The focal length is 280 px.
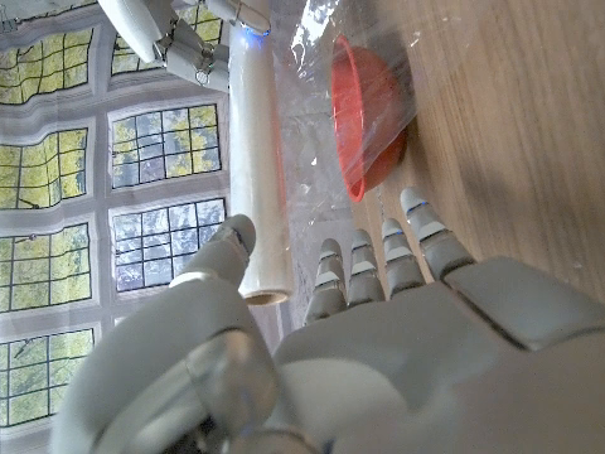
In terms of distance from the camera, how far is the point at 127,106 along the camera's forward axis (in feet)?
2.439

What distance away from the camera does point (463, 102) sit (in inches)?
7.12

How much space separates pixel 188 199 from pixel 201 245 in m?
0.106

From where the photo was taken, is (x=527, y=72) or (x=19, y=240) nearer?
(x=527, y=72)

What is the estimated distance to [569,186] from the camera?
11.6 cm

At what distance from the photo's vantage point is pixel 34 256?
2.384ft

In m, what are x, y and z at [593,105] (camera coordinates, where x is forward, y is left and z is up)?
(0.101, -0.111, 0.043)

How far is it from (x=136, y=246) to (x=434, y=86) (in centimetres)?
68.7

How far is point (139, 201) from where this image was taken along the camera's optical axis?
2.284 ft

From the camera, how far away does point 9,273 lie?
0.705 m

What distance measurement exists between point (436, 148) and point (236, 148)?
0.166 m

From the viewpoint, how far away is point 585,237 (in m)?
0.112

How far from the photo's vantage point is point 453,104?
0.194 m

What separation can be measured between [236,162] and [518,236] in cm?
19.9

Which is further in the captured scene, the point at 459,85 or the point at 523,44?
the point at 459,85

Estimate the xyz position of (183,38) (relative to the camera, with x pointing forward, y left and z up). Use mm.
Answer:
(324, 130, 190)

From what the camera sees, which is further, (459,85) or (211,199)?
(211,199)

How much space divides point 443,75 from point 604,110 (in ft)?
0.389

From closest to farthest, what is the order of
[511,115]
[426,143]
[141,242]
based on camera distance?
1. [511,115]
2. [426,143]
3. [141,242]

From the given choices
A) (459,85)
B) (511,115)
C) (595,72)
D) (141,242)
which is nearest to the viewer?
(595,72)

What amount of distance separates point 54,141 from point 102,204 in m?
0.214

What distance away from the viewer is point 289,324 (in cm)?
63.3

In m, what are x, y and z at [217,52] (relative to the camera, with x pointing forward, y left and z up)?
(0.336, 0.097, 0.185)
